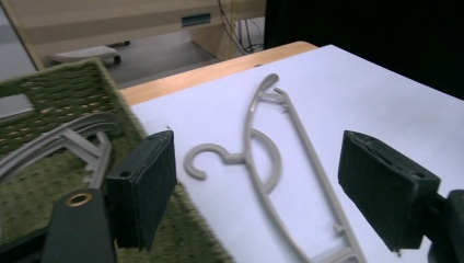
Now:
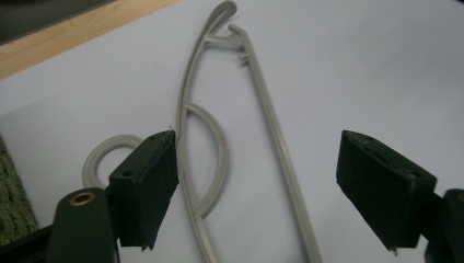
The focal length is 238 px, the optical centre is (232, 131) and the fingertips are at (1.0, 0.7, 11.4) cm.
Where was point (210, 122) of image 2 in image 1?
[267, 141]
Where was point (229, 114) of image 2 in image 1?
[278, 139]
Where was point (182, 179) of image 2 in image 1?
[250, 172]
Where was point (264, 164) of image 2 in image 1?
[304, 169]
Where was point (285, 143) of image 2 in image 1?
[317, 156]
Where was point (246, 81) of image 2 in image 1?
[288, 122]
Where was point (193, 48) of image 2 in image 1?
[252, 99]
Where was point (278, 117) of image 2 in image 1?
[312, 143]
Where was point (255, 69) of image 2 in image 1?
[294, 114]
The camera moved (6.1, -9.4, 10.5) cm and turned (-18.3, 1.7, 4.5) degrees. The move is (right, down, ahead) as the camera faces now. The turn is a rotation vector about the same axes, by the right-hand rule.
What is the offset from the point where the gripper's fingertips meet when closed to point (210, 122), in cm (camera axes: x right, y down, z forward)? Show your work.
Same point in image 1: (267, 141)
Lens distortion: small
Corrected for the turn = (267, 141) rotated by (18.3, -1.7, -4.5) degrees = (259, 61)
Shift in y = 61 - 122 = -61 px
Pixels from centre = 61 - 131 = -70 px
Depth = (focal length * move down - pixels from centre * move ahead) / shift = (238 * (-9.4) - (-70) * 10.5) / (-61) = (-2237.2 - (-735)) / (-61) = -1502.2 / (-61) = 24.6 cm
Right of the camera = (x - centre x) * depth / focal length = (210 - 232) * 24.6 / 238 = -2.3 cm
Down from the camera = (y - centre y) * depth / focal length = (122 - 131) * 24.6 / 238 = -0.9 cm
From the fingertips = (right, down, depth) - fingertips = (-2.3, -0.9, 24.6) - (1.0, 0.7, 11.4) = (-3.3, -1.6, 13.2) cm
Between the fingers? no
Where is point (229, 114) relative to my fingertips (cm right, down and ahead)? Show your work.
Same point in image 1: (278, 139)
Lens distortion: small
Corrected for the turn = (278, 139) rotated by (18.3, -1.7, -4.5) degrees = (270, 58)
Shift in y = 58 - 114 = -56 px
Pixels from centre = 58 - 131 = -73 px
Depth = (focal length * move down - pixels from centre * move ahead) / shift = (238 * (-9.4) - (-73) * 10.5) / (-56) = (-2237.2 - (-766.5)) / (-56) = -1470.7 / (-56) = 26.3 cm
Right of the camera = (x - centre x) * depth / focal length = (229 - 232) * 26.3 / 238 = -0.3 cm
Down from the camera = (y - centre y) * depth / focal length = (114 - 131) * 26.3 / 238 = -1.9 cm
From the fingertips = (right, down, depth) - fingertips = (-0.3, -1.9, 26.3) - (1.0, 0.7, 11.4) = (-1.3, -2.6, 14.9) cm
Between the fingers? no
